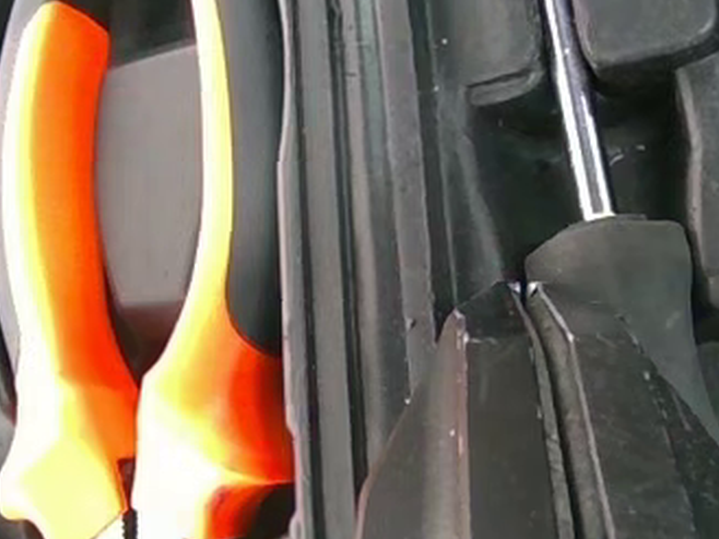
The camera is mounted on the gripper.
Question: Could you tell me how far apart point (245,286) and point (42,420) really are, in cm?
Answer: 3.5 cm.

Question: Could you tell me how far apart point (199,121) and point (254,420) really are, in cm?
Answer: 4.8 cm.

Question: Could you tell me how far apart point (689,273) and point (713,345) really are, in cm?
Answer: 1.5 cm.

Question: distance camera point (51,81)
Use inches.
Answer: 5.6 in.

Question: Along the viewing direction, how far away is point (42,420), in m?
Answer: 0.124 m.

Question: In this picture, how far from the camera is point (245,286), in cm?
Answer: 11.6 cm.

